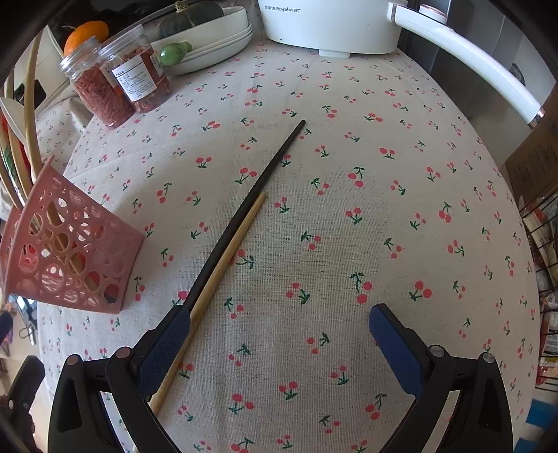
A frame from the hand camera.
Query: How far is pixel (343, 375) from me, looking through this camera? Tell me briefly.
Result: The z-distance from the camera to pixel (343, 375) is 10.2 centimeters.
Query: Which is nearer in depth, pixel (359, 290) or pixel (441, 116)? Tell me briefly.
Result: Of the two, pixel (359, 290) and pixel (441, 116), the one nearest the camera is pixel (359, 290).
Query: Which sits further from the lens, pixel (351, 170) or pixel (203, 120)? Tell me briefly.
Result: Depth comparison of pixel (203, 120) and pixel (351, 170): the farther is pixel (203, 120).
